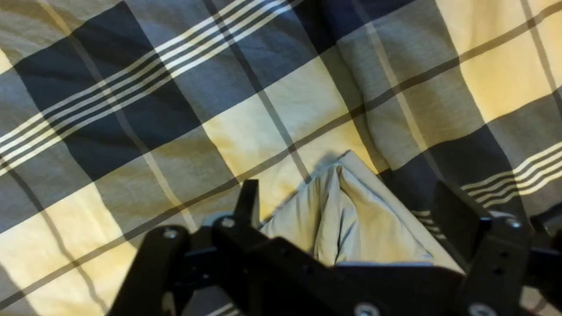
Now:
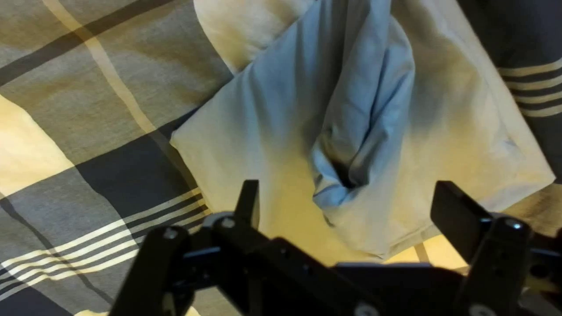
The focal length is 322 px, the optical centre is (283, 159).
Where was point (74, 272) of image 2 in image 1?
out of view
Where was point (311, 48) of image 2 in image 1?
[304, 209]
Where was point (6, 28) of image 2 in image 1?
[143, 207]
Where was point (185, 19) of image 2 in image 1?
[237, 196]
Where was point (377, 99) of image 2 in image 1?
[341, 235]
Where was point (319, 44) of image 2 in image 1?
[309, 206]
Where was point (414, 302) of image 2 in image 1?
on the gripper
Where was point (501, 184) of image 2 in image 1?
hidden
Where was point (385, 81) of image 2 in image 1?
[343, 225]
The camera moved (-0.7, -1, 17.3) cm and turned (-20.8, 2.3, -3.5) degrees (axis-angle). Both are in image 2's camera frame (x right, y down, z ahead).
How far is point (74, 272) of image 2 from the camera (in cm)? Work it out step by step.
In image 1: out of view, so can't triangulate
Estimated depth ~ 32.3 cm
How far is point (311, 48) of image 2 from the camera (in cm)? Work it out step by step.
In image 1: (304, 209)
Lens distortion: small
Corrected for the turn = (304, 209) rotated by (20.8, -2.3, 3.5) degrees = (292, 92)
Parallax in y = 92 - 48 = 44 px
Pixels from centre = 92 - 159 = -67 px
Depth = (focal length * move down - pixels from centre * move ahead) / parallax = (322 * (-1) - (-67) * 17.3) / 44 = (-322 - (-1159.1)) / 44 = 837.1 / 44 = 19.0 cm
